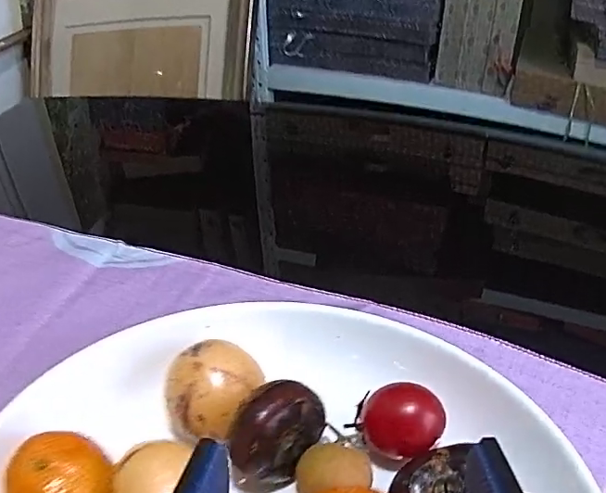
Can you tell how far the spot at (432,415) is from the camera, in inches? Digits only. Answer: 8.2
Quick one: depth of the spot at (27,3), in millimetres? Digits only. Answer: 1362
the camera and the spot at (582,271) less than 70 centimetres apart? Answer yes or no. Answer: yes
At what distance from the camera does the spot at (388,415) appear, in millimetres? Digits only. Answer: 210
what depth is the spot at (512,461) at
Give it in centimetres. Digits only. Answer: 19.6
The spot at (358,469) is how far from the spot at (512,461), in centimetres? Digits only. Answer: 6.1
